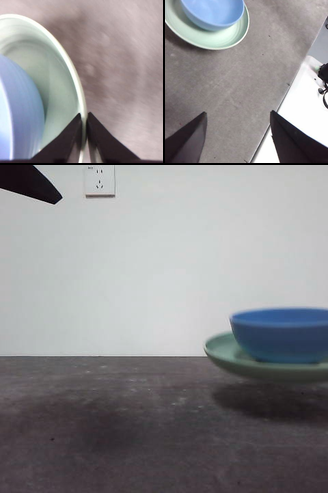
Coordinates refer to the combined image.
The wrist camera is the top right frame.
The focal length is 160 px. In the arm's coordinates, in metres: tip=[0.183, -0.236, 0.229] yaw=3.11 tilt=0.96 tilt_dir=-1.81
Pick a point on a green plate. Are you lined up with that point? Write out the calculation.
Green plate: pixel (211, 40)
Going straight down, the gripper lands at: (206, 154)
Offset right in the image ≈ -0.017 m (measured in the arm's xy plane; from this camera angle, the point appears right of the landing spot)
Offset up in the image ≈ 0.252 m
Image right, in the arm's axes = (cos(yaw), sin(yaw)) = (cos(3.11), sin(3.11)) = (-1.000, 0.032)
Image up, in the arm's axes = (-sin(yaw), cos(yaw)) = (-0.032, -1.000)
Move = offset right × image right + offset up × image up = -0.017 × (-1.000, 0.032) + 0.252 × (-0.032, -1.000) = (0.009, -0.253) m
Target = tip + move = (0.183, -0.236) + (0.009, -0.253) = (0.192, -0.489) m
Distance to move = √(0.009² + (-0.253)²) = 0.253 m
Lined up (within 0.02 m)? 0.253 ≥ 0.02, so no
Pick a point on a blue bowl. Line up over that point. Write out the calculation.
Blue bowl: pixel (211, 8)
Going straight down, the gripper lands at: (206, 154)
Offset right in the image ≈ -0.029 m (measured in the arm's xy plane; from this camera angle, the point appears right of the landing spot)
Offset up in the image ≈ 0.337 m
Image right, in the arm's axes = (cos(yaw), sin(yaw)) = (cos(3.11), sin(3.11)) = (-1.000, 0.032)
Image up, in the arm's axes = (-sin(yaw), cos(yaw)) = (-0.032, -1.000)
Move = offset right × image right + offset up × image up = -0.029 × (-1.000, 0.032) + 0.337 × (-0.032, -1.000) = (0.018, -0.338) m
Target = tip + move = (0.183, -0.236) + (0.018, -0.338) = (0.201, -0.574) m
Distance to move = √(0.018² + (-0.338)²) = 0.338 m
Lined up before the move (within 0.02 m)? 0.338 ≥ 0.02, so no
